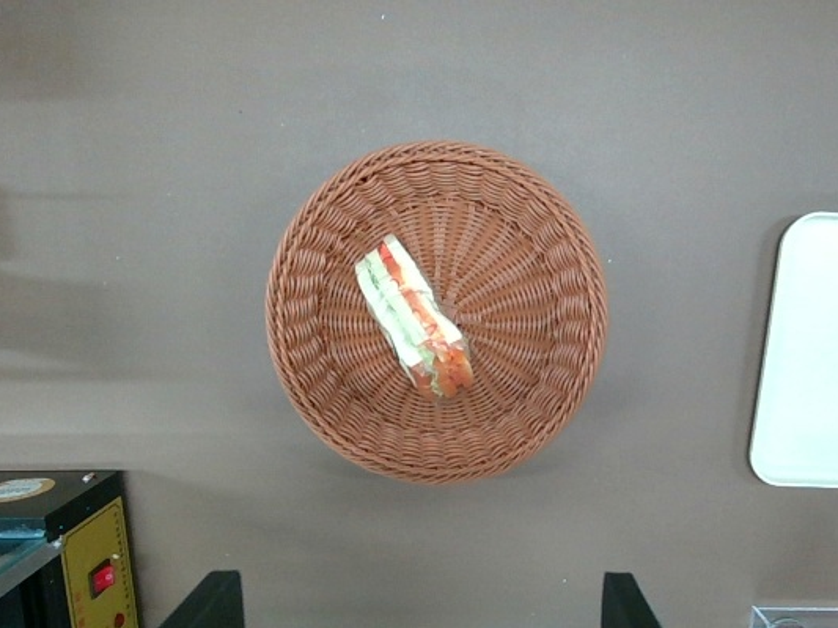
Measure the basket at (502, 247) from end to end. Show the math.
Actual span ≈ 29.1 cm
Endpoints: (436, 142), (436, 482)
Span in pixels = 482 - 142 = 340 px
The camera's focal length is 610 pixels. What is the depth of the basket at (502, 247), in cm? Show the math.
Distance = focal length × actual span / span in pixels = 610 × 29.1 / 340 = 52.2 cm
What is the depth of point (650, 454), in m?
0.610
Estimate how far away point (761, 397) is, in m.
0.597
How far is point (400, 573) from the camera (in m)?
0.632
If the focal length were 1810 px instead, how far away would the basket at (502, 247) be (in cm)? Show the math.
Distance = focal length × actual span / span in pixels = 1810 × 29.1 / 340 = 154.9 cm
